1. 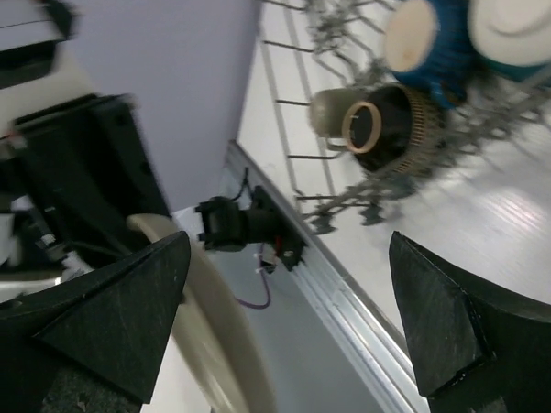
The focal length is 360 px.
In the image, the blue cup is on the right.
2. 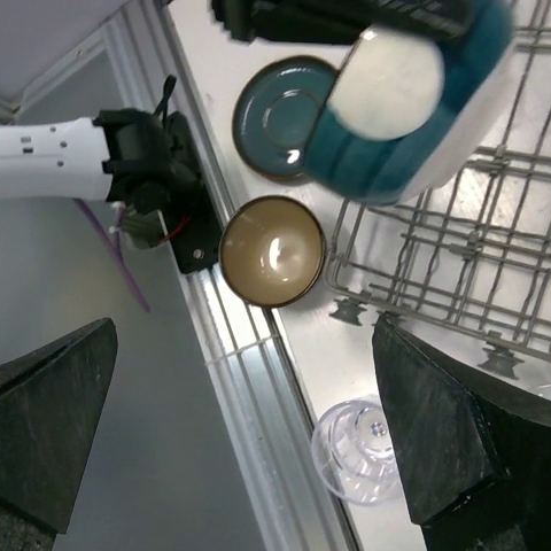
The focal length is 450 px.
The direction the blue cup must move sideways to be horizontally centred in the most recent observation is left.
